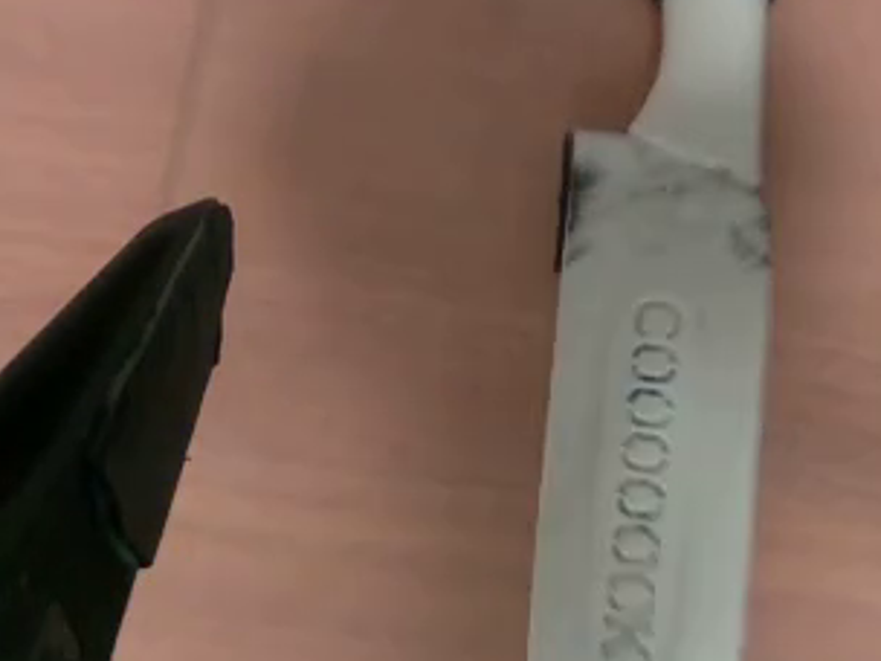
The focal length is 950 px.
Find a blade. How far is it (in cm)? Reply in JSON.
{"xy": [665, 250], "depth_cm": 20.7}
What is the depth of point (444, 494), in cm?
21.3
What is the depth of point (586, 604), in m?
0.195
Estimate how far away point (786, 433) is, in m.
0.215
